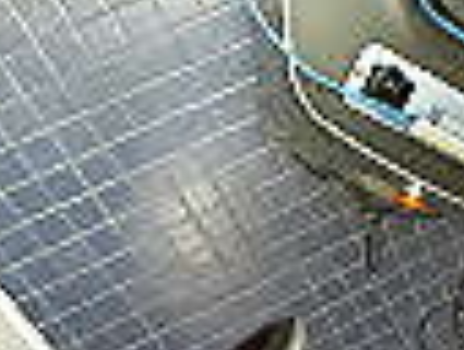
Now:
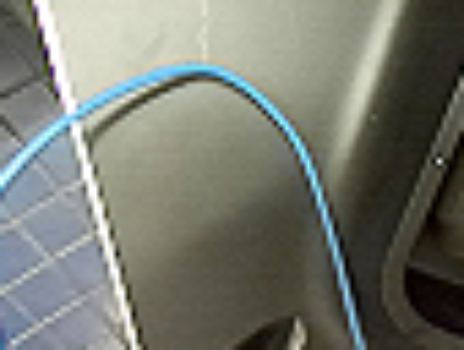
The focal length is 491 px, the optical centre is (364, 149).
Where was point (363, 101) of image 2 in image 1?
out of view
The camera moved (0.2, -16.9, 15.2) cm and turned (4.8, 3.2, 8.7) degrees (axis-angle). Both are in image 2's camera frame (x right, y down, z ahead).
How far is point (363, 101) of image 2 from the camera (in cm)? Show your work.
Same point in image 1: out of view, so can't triangulate
Depth ≈ 24.0 cm
